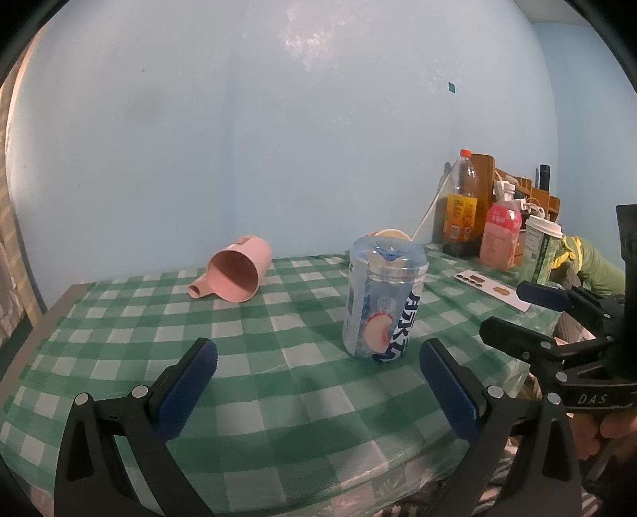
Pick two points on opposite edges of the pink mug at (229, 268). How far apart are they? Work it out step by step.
Real span ≈ 7.5 cm
Endpoints: (213, 256), (256, 290)
Span in the image = √((256 − 213)² + (290 − 256)²) = 55 px
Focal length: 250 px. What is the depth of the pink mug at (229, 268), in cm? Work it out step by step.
Distance from the camera = focal length × real span ÷ span in the image = 250 × 7.5 ÷ 55 = 34.1 cm
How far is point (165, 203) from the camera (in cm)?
36.3
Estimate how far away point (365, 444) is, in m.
0.14
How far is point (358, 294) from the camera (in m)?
0.20
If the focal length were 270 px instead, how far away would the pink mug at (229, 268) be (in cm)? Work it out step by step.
Distance from the camera = focal length × real span ÷ span in the image = 270 × 7.5 ÷ 55 = 36.8 cm
